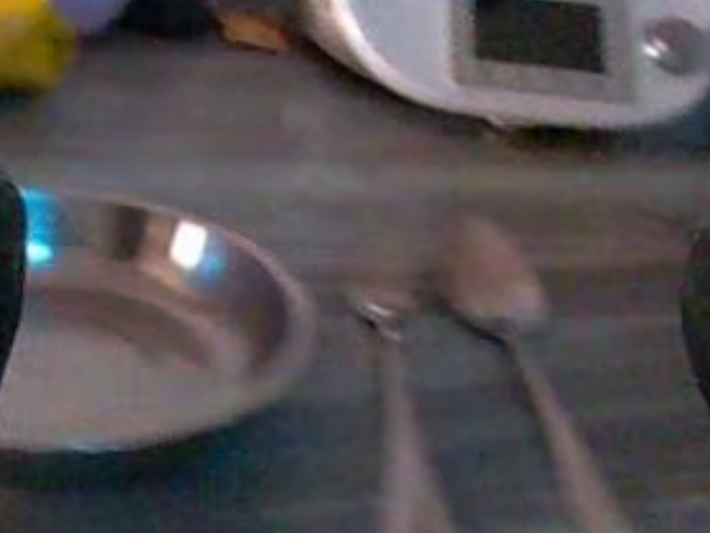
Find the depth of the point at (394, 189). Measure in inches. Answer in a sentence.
From the lens, the point at (394, 189) is about 21.0 in away.
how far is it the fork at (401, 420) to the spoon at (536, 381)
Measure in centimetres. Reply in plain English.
Straight-line distance, the fork at (401, 420) to the spoon at (536, 381): 5.9 cm.
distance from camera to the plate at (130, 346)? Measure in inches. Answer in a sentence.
From the lens, the plate at (130, 346) is about 13.5 in away.
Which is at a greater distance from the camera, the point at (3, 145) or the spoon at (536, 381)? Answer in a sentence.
Of the point at (3, 145) and the spoon at (536, 381), the more distant from the viewpoint is the point at (3, 145).
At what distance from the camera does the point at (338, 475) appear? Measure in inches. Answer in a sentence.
The estimated depth of the point at (338, 475) from the camera is 12.2 in.
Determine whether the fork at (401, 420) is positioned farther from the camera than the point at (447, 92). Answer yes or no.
No.
